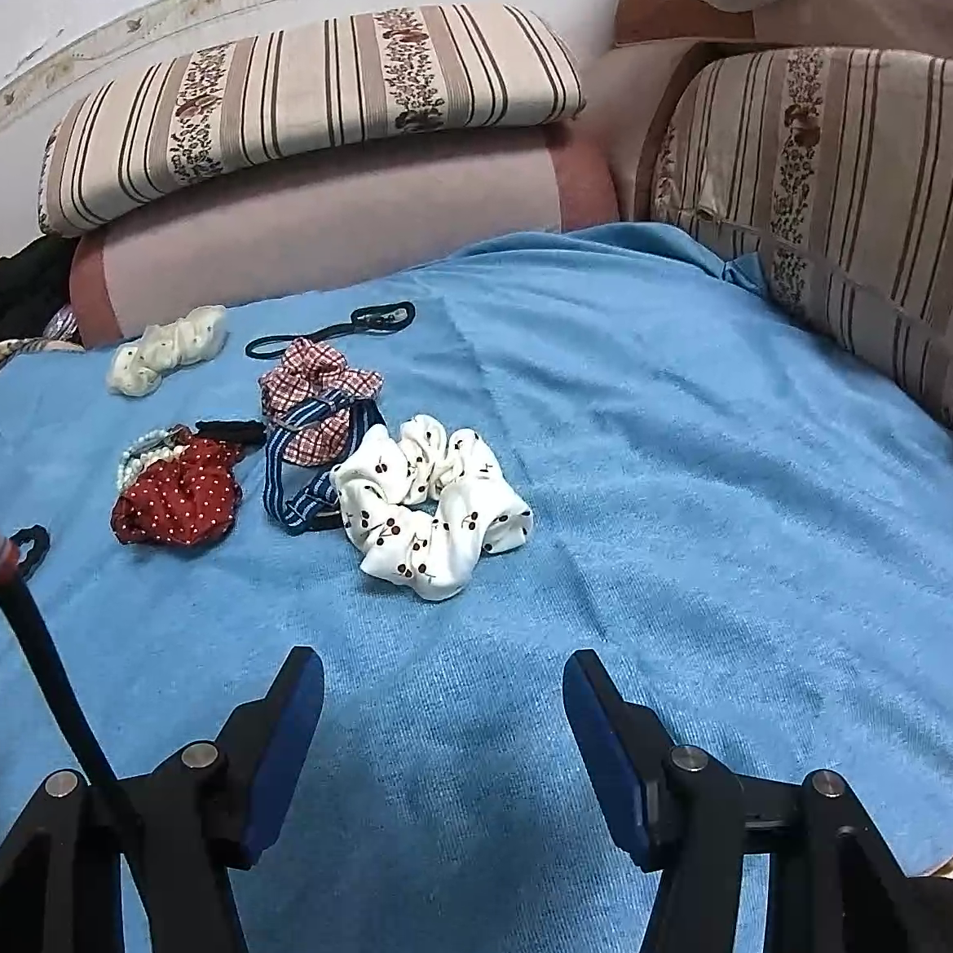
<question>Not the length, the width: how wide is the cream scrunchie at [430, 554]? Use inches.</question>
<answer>About 3.0 in.</answer>
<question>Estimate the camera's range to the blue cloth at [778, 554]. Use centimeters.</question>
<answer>About 19.5 cm.</answer>
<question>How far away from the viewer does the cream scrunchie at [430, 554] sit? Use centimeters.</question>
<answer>About 19.9 cm.</answer>
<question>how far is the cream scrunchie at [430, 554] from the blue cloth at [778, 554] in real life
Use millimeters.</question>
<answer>About 161 mm.</answer>
